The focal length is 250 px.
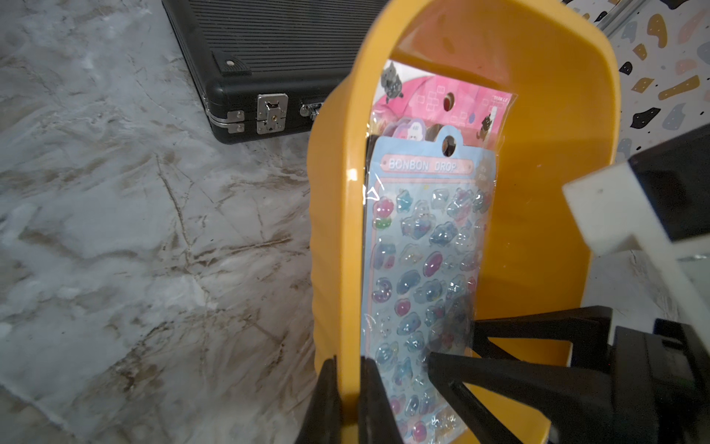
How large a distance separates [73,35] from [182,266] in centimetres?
25.2

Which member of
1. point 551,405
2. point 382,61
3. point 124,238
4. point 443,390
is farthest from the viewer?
point 124,238

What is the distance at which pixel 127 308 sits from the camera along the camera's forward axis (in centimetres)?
16.7

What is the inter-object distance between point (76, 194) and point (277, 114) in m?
0.163

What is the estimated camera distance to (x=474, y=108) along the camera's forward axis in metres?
0.135

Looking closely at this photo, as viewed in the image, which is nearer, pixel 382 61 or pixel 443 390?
pixel 382 61

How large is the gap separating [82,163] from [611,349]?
36.0 cm

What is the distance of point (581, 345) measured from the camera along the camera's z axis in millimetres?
134

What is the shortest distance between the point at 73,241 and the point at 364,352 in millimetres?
213

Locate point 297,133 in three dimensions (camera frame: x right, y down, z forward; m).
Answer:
(-0.059, -0.099, 0.271)

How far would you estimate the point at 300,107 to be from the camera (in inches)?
9.54

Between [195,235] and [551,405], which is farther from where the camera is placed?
[195,235]

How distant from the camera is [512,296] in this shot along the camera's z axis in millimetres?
173

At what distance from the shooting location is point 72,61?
23.0cm

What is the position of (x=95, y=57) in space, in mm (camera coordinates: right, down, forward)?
(-245, -156, 239)

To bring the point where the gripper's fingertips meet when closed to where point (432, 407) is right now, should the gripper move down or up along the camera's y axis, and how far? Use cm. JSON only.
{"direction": "down", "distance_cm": 4.5}

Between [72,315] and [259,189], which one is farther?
[259,189]

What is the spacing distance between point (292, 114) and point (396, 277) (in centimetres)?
19.3

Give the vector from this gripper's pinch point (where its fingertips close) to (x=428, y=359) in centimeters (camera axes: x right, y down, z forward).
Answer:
(4.3, 1.6, 4.4)

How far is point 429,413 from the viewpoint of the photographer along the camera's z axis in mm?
143

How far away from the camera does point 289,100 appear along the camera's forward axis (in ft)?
0.751

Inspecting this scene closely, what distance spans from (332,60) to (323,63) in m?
0.012

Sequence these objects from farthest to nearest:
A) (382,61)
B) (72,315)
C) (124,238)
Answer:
(124,238) → (72,315) → (382,61)

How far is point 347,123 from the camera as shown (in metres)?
0.067

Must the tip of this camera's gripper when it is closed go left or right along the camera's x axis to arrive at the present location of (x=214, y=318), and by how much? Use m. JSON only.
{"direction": "left", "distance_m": 0.099}

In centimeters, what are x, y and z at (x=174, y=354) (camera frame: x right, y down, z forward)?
(-11.7, 7.6, 16.5)

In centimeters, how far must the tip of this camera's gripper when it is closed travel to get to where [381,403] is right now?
2.6
